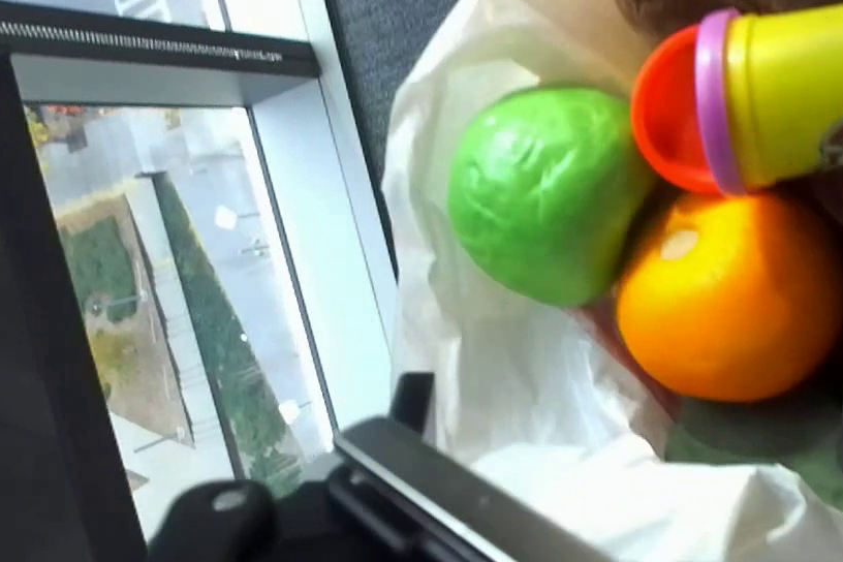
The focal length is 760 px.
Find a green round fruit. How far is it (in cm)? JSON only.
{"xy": [545, 196], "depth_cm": 25.1}
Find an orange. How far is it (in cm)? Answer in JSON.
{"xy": [734, 300], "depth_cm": 23.4}
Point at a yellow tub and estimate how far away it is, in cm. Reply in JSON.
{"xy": [842, 88], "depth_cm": 18.7}
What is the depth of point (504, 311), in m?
0.297
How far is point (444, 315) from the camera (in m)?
0.291
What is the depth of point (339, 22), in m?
1.253
